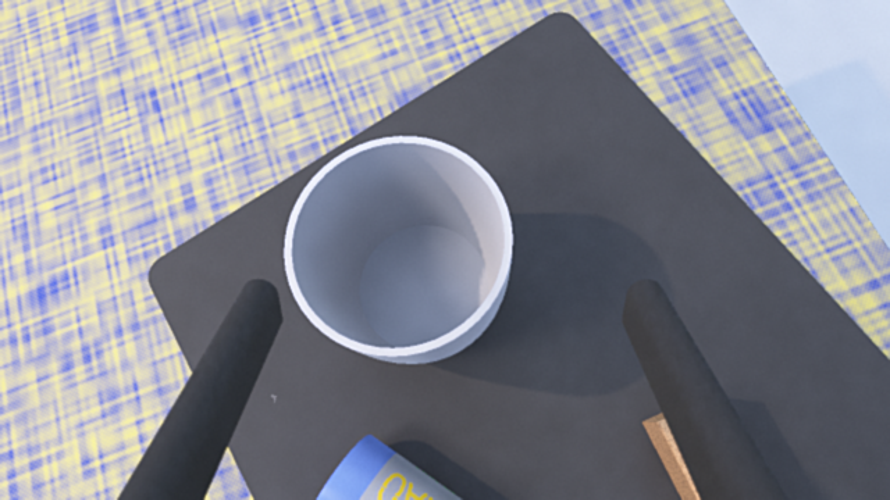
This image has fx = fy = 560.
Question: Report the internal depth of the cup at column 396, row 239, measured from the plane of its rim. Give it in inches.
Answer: About 3.1in

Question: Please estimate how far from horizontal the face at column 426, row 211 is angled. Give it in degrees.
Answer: About 79 deg

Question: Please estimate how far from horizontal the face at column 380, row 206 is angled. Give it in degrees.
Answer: About 83 deg

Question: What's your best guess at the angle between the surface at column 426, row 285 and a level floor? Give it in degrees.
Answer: About 0 deg

